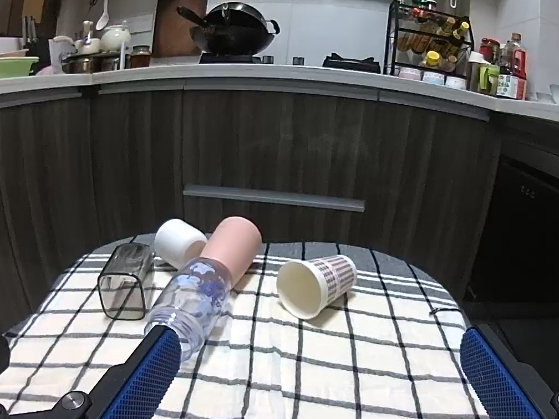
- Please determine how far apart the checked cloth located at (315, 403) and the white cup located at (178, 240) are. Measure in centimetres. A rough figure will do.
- 29cm
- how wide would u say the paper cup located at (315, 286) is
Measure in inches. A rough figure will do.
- 3in
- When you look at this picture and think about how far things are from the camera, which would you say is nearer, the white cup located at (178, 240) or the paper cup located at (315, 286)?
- the paper cup
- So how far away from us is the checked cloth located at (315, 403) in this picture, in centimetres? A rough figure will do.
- 28cm
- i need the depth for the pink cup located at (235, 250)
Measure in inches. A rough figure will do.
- 17in
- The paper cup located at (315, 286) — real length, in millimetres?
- 101mm
